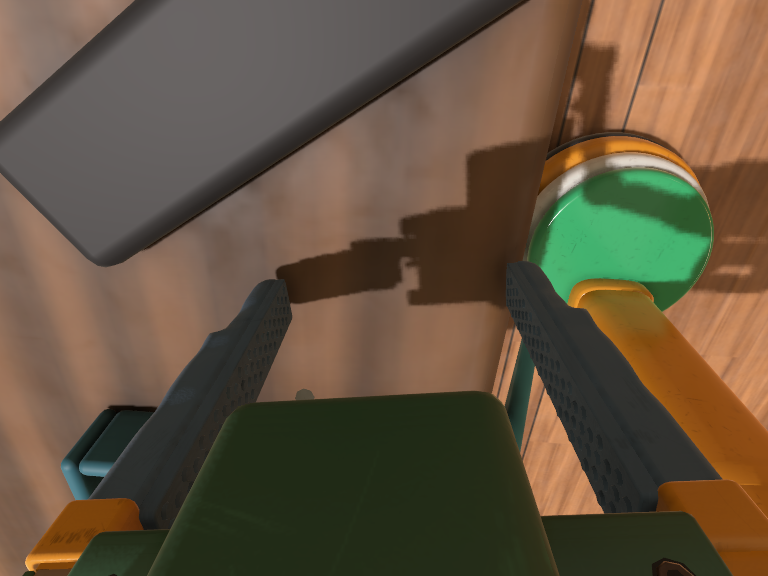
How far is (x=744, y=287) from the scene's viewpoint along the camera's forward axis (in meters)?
1.138

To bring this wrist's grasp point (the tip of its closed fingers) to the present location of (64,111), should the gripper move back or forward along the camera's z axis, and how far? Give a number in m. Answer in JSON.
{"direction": "back", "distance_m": 0.037}

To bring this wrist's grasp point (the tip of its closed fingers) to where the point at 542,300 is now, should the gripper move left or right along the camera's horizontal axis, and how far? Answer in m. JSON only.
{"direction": "right", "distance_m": 0.042}

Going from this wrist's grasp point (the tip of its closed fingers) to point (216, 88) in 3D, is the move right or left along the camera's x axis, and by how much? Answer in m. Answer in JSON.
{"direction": "left", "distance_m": 0.052}

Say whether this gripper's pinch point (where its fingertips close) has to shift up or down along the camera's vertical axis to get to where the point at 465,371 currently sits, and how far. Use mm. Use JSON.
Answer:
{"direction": "down", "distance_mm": 36}

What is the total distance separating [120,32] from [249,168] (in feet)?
0.154

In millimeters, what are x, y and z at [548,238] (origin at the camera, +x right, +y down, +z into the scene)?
(324, -97, 885)

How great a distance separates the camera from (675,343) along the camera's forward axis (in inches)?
29.38

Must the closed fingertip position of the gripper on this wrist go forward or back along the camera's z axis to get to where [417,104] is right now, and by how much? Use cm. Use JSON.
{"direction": "back", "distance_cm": 2.4}

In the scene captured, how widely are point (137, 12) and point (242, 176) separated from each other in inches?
1.92

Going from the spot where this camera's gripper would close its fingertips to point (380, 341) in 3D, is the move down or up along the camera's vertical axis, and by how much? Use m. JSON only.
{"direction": "down", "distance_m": 0.022}

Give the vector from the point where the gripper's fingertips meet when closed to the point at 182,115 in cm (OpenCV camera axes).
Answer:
(-6.3, -5.1, -3.8)

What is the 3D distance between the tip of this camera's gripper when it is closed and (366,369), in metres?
0.049

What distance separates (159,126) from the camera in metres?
0.133

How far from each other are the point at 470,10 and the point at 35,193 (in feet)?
0.472

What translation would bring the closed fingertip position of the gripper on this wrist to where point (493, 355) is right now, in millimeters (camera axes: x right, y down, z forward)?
(44, 29, 29)

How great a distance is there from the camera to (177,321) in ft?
0.633

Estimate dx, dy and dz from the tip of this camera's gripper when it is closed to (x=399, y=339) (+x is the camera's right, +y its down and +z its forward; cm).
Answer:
(0.2, 2.1, 2.3)

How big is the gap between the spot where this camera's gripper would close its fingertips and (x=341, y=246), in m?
0.027

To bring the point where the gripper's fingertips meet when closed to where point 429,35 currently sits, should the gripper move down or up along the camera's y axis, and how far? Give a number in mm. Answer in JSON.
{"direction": "up", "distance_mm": 67}
